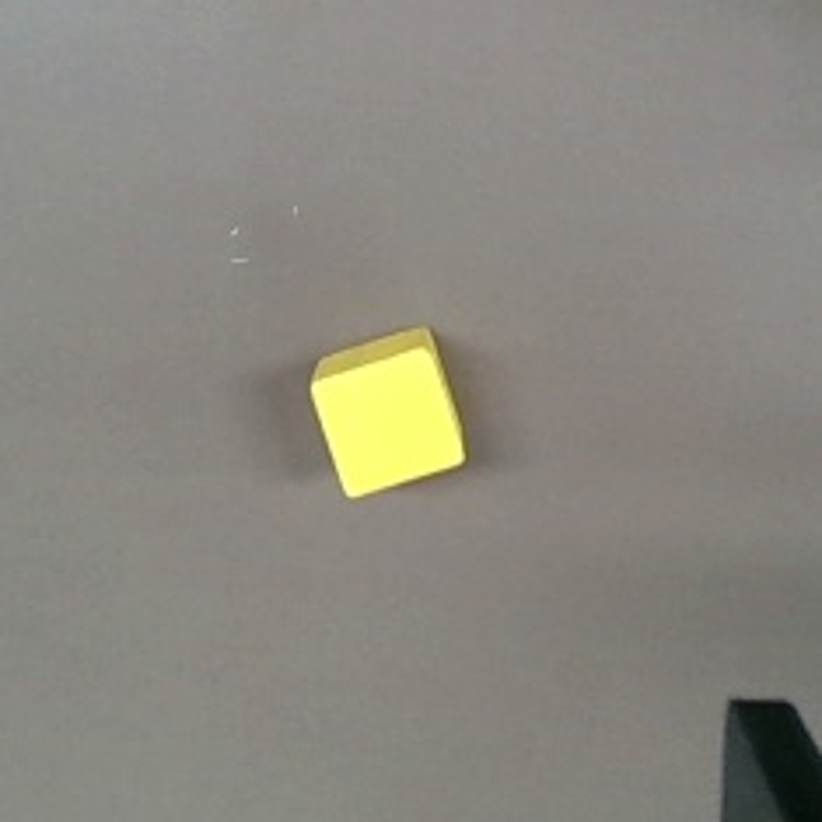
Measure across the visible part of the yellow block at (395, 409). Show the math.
Actual size ~ 5.0 cm
Endpoints: (327, 431), (450, 392)
Apparent size = sqrt((450 - 327)**2 + (431 - 392)**2) = 129 px
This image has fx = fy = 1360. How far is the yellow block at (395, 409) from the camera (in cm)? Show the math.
Distance = focal length * actual size / apparent size = 1360 * 5.0 / 129 = 52.7 cm
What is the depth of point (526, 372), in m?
0.578
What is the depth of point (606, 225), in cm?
57.0
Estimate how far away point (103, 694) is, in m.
0.595
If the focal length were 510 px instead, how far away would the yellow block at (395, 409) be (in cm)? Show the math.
Distance = focal length * actual size / apparent size = 510 * 5.0 / 129 = 19.8 cm
